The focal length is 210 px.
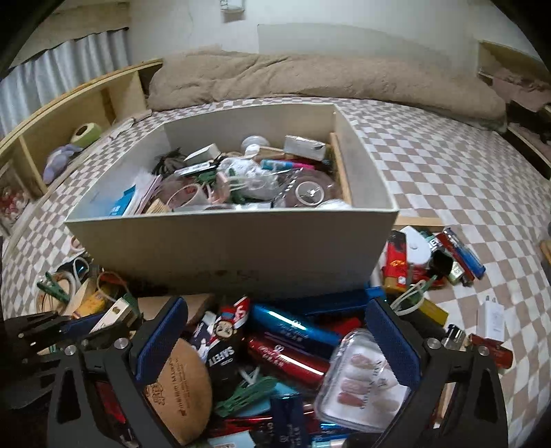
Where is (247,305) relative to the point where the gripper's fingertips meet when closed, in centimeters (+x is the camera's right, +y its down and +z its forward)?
(-2.3, 1.2, 1.6)

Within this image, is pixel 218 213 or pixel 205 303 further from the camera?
pixel 205 303

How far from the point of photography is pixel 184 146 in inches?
13.71

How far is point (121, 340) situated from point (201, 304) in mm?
96

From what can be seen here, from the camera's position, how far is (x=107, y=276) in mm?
179

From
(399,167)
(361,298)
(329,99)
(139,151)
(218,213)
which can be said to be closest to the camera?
(218,213)

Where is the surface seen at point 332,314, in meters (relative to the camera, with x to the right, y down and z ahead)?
(0.046, 0.064, 0.164)

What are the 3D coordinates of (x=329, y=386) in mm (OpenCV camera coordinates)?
(36, 104, 119)

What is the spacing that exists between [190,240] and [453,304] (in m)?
0.267

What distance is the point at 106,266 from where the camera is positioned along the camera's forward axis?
0.193m

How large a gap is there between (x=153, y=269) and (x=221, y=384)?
0.118 meters

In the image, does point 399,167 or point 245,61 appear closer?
point 399,167

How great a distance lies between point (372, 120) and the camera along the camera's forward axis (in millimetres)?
538

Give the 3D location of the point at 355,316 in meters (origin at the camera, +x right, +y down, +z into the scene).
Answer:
(0.065, 0.066, 0.161)

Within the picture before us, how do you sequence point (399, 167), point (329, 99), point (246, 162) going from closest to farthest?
point (246, 162), point (399, 167), point (329, 99)

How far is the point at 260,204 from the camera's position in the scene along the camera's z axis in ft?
0.795

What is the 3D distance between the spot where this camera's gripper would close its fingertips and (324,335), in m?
0.047

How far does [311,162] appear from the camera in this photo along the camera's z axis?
26.2cm

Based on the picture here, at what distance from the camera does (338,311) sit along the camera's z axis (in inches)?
6.41

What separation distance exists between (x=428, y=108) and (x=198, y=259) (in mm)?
1067

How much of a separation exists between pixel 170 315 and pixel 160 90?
3.726ft

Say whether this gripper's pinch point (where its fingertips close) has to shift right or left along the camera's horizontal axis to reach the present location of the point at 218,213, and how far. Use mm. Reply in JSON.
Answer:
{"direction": "left", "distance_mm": 35}

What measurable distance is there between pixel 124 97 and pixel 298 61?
0.919 metres

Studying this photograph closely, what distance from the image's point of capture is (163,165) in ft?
0.930

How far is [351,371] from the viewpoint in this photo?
126 mm

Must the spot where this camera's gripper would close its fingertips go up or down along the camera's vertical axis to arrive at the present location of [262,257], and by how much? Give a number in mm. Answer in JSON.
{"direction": "up", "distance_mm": 23}

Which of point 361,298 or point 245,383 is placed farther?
point 361,298
